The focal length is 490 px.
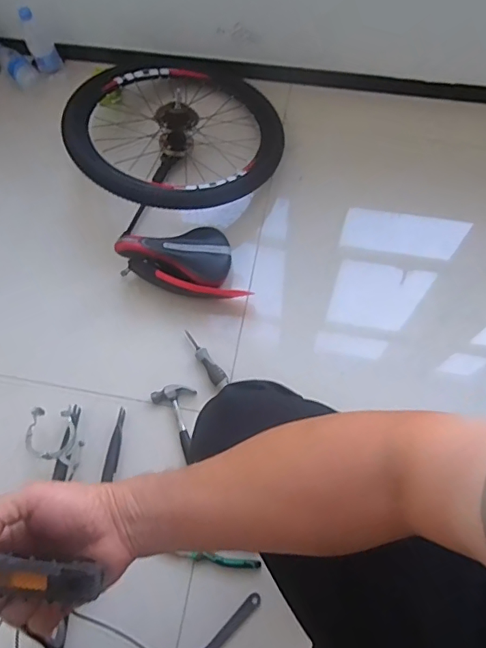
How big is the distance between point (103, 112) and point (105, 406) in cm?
76.7

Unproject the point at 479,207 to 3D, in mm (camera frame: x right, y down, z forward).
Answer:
(1162, -575, 2394)

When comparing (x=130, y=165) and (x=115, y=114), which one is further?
(x=115, y=114)

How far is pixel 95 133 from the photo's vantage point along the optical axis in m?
1.168

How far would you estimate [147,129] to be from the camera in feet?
3.921

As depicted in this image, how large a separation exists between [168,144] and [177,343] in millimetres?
494

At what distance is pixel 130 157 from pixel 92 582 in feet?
3.255

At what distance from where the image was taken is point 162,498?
38.1 cm

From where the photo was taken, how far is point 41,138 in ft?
4.111

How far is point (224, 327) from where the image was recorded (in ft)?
3.591

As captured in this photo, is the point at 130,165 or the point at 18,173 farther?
the point at 18,173

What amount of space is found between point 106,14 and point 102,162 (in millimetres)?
469

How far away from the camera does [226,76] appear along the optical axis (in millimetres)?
1289

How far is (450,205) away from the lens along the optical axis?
2.452 m

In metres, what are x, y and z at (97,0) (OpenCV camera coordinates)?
(-0.362, -0.807, 1.215)

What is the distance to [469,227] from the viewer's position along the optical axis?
7.979 feet

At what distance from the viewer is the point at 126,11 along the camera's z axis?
1.244 meters

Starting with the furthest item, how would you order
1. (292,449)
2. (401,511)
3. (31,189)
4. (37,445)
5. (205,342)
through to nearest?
(31,189), (205,342), (37,445), (292,449), (401,511)

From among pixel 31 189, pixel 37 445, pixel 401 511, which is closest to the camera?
pixel 401 511

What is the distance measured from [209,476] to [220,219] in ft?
2.993

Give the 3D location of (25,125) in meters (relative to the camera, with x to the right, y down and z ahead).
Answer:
(-0.568, -0.520, 1.273)

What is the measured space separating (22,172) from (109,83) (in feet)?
1.023

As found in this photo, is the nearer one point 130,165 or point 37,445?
point 37,445
